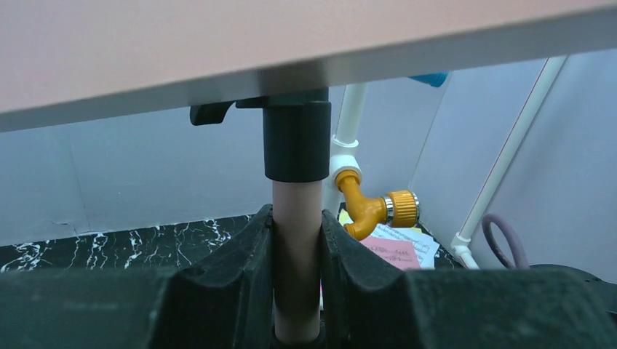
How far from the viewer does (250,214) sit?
29.40 inches

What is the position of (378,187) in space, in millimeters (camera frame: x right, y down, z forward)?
(212, 29, 879)

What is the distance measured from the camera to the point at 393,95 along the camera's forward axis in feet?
2.374

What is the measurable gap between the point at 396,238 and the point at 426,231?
102 mm

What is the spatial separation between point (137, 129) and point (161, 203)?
0.167 meters

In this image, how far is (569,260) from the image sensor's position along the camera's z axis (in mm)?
537

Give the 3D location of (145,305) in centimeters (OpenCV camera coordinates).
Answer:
(-1.6, 1.3, 3.2)

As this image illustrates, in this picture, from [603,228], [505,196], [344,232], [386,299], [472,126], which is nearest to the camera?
[386,299]

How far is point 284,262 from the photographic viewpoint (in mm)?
123

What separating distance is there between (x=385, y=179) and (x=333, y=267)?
0.815 meters

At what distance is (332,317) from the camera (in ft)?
0.306

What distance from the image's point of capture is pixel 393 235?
754 mm

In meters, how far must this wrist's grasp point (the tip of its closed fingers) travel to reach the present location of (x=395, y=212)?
0.185

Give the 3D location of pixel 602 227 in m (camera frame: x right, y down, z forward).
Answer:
(0.474, 0.080, 0.491)

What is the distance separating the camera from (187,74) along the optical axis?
82 mm

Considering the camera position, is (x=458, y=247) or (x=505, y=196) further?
(x=458, y=247)

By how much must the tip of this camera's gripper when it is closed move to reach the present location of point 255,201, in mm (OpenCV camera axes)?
(-109, 37, 583)

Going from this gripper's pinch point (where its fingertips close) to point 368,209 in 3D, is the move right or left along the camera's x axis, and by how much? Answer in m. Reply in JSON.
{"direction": "right", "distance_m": 0.067}

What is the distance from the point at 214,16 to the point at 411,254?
71.7cm

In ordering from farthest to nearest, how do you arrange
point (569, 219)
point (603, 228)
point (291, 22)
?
point (569, 219) → point (603, 228) → point (291, 22)

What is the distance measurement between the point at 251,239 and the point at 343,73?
0.058 metres

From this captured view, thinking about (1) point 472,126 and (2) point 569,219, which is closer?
(2) point 569,219

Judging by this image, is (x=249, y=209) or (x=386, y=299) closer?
(x=386, y=299)

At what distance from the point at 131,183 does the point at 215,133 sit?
0.612 ft

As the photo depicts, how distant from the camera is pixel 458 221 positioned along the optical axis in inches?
29.86

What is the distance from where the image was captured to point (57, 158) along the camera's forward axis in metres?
0.523

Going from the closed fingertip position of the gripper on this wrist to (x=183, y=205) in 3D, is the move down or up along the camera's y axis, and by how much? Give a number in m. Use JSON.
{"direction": "down", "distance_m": 0.041}
